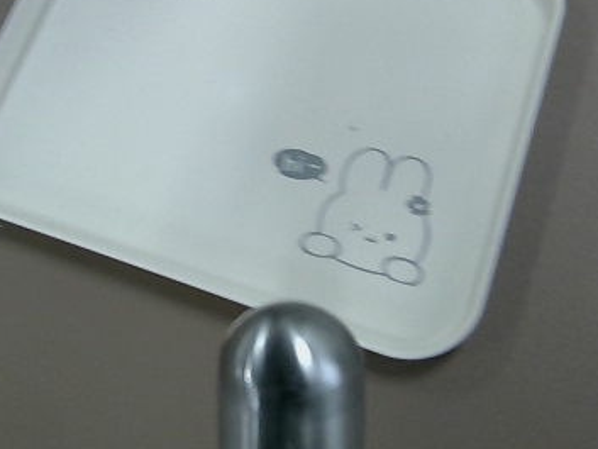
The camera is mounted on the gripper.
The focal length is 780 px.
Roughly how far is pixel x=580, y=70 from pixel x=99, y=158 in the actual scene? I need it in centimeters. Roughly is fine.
~26 centimeters.

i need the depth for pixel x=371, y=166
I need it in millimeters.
~401 millimeters.

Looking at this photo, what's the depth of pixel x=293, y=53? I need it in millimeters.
~430 millimeters.

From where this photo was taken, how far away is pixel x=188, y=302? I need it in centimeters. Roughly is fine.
~40 centimeters.

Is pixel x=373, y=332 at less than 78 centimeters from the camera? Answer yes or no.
Yes.

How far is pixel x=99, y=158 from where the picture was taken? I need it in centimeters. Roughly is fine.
~43 centimeters.

